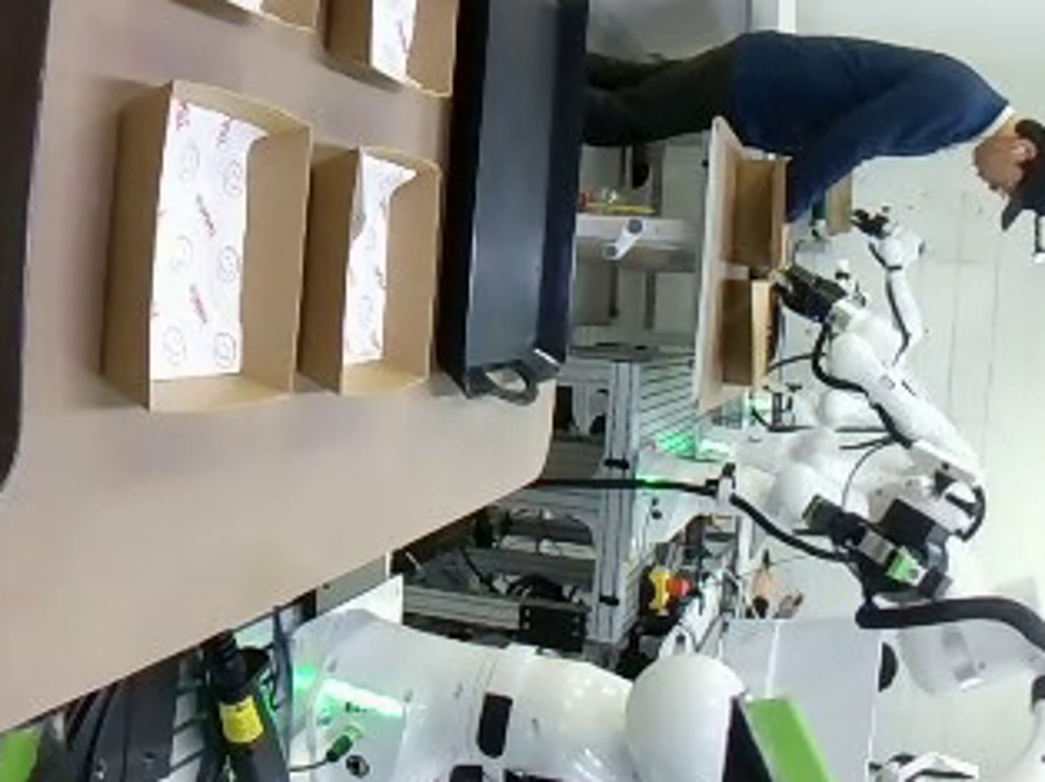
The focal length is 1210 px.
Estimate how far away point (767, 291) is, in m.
2.636
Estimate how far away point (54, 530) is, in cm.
49.7
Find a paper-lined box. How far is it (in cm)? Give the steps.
Location: (208, 221)
Edge pixels: (195, 410), (218, 91)
Apparent size = sqrt((218 - 195)**2 + (410 - 91)**2) = 320 px
Real size ~ 15.7 cm
Distance = focal length * real size / apparent size = 1210 * 15.7 / 320 = 59.4 cm
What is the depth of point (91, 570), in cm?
52.2
